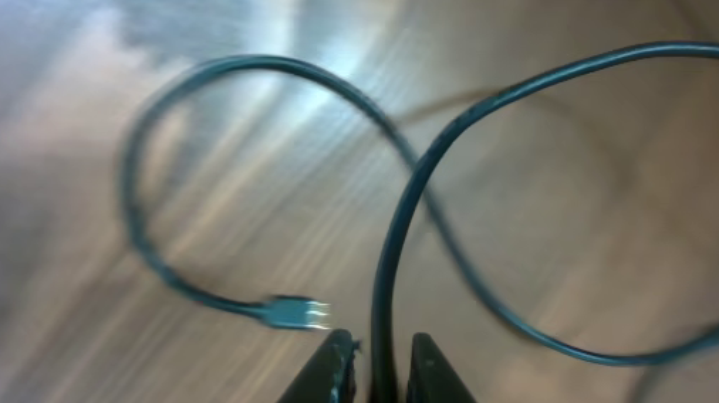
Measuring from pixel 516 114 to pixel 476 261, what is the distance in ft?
0.276

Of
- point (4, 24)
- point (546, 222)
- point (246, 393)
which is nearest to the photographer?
point (4, 24)

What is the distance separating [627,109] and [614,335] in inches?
5.63

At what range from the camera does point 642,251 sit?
0.285m

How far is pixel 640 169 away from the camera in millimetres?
276

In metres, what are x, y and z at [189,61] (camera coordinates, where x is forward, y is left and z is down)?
(0.202, 0.073, -0.060)

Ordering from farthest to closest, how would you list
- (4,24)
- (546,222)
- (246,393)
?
(546,222) > (246,393) > (4,24)

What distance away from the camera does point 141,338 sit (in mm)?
211

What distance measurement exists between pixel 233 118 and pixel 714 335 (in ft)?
1.151

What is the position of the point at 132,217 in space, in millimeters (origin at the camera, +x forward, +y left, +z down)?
(204, 97, 7)

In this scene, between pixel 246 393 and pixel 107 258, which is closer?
pixel 107 258

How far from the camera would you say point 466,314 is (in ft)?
0.836

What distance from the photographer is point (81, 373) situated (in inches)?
8.12

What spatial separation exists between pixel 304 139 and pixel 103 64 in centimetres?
8.8

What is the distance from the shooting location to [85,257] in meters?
0.201

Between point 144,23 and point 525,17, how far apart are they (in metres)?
0.186

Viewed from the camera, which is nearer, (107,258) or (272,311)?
(107,258)

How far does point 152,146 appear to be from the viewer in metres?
0.202

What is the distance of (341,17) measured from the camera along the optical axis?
216 mm

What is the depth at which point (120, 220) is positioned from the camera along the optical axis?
203mm

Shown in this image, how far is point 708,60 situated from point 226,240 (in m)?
0.312

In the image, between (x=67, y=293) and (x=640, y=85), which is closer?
(x=67, y=293)

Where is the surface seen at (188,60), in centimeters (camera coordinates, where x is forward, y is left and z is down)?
(20.1, 7.4, -6.1)
